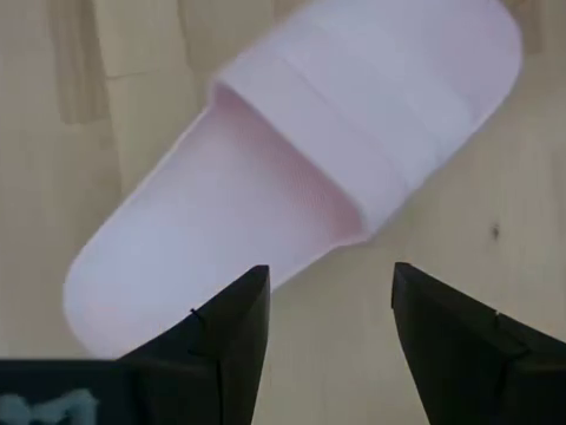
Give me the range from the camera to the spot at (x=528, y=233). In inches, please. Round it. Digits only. 8
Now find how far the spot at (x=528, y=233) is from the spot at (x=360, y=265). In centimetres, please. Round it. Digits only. 10
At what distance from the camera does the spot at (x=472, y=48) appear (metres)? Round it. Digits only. 0.17
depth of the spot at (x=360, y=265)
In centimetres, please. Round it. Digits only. 21
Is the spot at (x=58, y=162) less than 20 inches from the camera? Yes
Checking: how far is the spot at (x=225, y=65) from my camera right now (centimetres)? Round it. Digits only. 20
